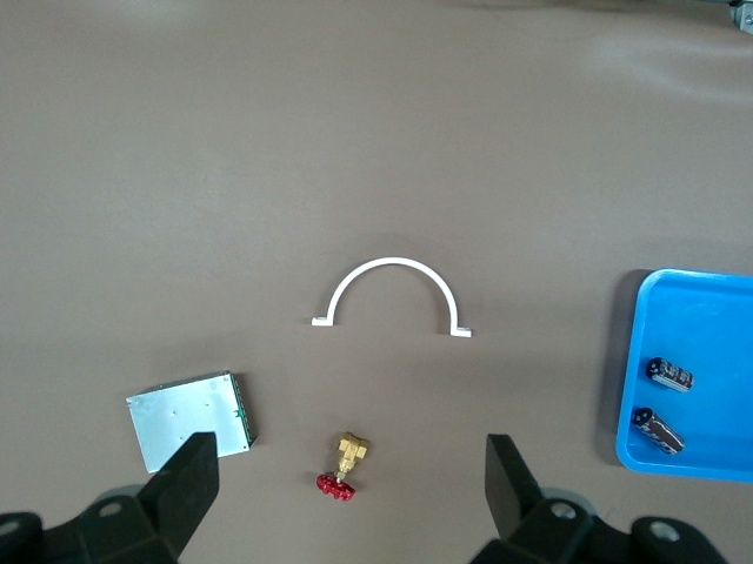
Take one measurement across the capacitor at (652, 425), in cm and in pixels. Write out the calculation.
Real span: about 7.2 cm
Endpoints: (636, 410), (679, 451)
Span in pixels = sqrt((679 - 636)^2 + (451 - 410)^2) = 59 px
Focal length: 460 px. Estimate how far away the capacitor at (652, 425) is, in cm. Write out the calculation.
Depth = focal length * real span / span in pixels = 460 * 7.2 / 59 = 56.1 cm
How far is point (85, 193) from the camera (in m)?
0.565
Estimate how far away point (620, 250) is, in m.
0.590
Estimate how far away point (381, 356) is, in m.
0.590
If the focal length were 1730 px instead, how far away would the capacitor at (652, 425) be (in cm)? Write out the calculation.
Depth = focal length * real span / span in pixels = 1730 * 7.2 / 59 = 211.1 cm
